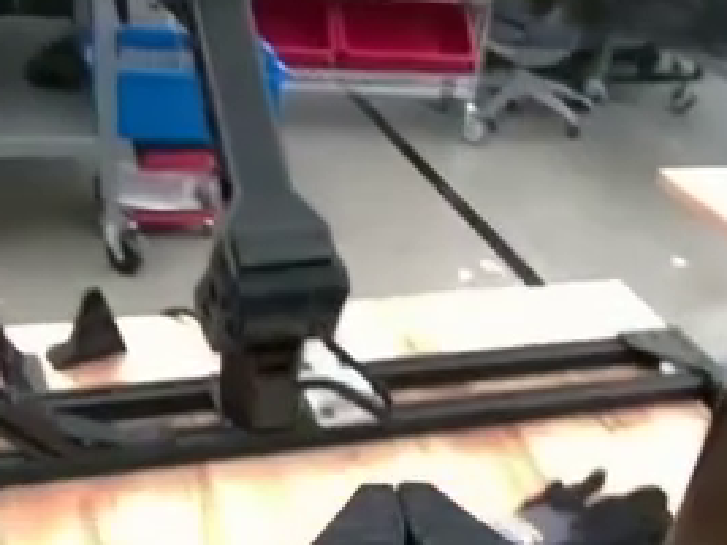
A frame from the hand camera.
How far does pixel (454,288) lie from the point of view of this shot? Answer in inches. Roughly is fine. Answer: 104 inches.
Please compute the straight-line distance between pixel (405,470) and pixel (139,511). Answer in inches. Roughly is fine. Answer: 7 inches.
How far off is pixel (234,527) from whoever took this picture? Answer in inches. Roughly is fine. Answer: 21 inches.
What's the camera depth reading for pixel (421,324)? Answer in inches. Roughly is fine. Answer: 30 inches.
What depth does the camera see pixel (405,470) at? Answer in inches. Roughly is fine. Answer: 24 inches.
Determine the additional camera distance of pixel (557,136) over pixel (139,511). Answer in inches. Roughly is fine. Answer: 133 inches.
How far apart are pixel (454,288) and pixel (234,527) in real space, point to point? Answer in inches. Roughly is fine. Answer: 84 inches.
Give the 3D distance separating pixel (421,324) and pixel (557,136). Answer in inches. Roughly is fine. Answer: 130 inches.
